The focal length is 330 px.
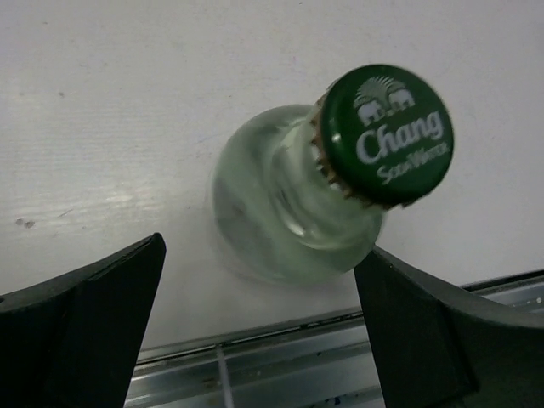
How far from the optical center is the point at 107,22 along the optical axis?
0.226m

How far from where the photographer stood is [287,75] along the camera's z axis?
249mm

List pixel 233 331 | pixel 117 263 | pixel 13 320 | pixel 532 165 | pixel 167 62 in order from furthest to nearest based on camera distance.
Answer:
pixel 532 165 > pixel 167 62 > pixel 233 331 > pixel 117 263 > pixel 13 320

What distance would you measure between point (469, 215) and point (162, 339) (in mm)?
244

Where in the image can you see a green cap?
(387, 131)

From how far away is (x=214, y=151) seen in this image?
22.8 cm

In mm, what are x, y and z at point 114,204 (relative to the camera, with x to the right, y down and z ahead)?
(-98, -1, 208)

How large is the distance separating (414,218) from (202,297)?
16.5 cm

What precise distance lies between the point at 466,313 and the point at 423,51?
0.276m

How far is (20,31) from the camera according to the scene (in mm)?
213

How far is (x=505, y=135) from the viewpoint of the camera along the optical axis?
0.284 meters

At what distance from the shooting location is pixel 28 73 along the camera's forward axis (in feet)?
0.690

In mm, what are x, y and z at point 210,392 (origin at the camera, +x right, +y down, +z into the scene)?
(-36, 111, 198)

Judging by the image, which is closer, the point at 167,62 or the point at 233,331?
the point at 233,331

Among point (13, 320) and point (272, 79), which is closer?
point (13, 320)

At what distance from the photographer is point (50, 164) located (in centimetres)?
20.4

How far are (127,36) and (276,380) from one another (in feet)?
0.820

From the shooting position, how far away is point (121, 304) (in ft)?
0.360
